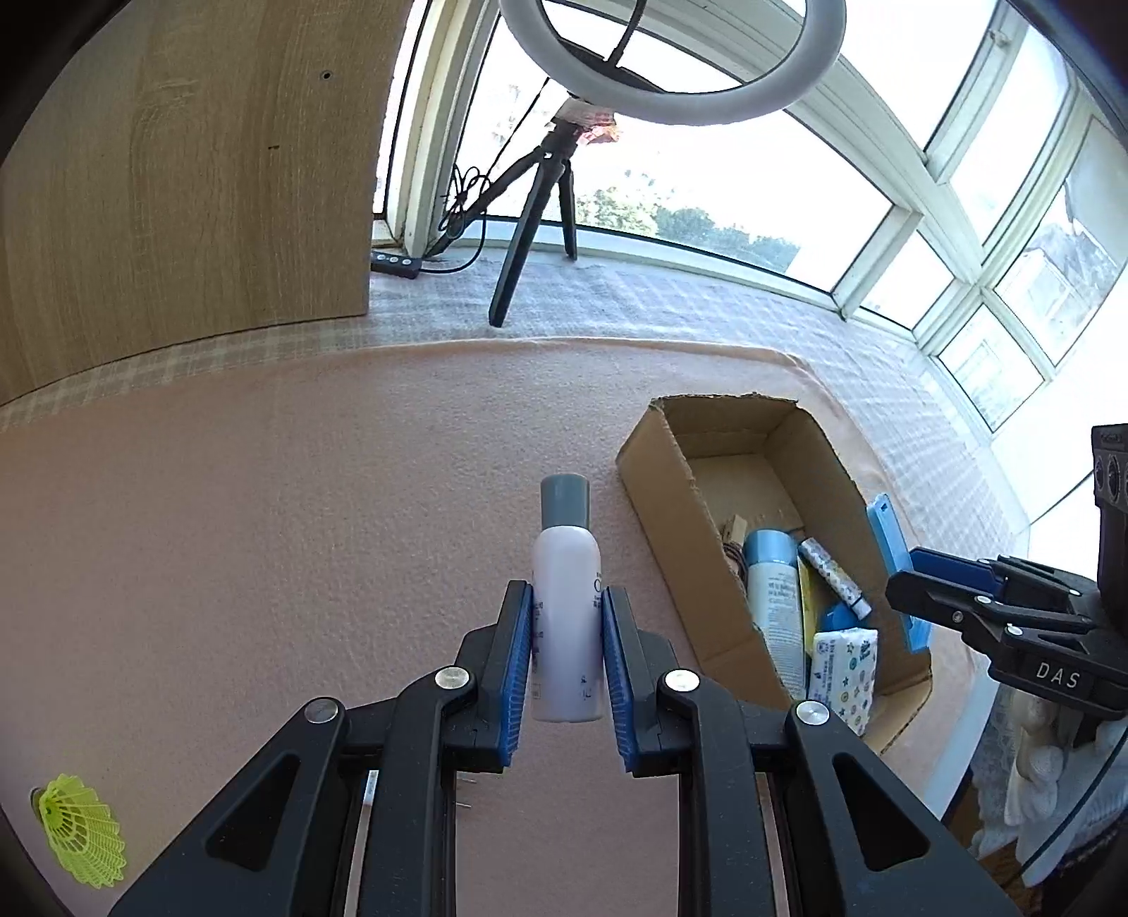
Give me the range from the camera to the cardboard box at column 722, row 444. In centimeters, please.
approx. 33.1 centimeters
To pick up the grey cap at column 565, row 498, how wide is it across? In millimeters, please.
approx. 14 millimeters
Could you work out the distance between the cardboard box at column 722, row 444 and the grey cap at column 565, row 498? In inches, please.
approx. 9.5 inches
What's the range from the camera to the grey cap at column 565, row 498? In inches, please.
approx. 5.0 inches
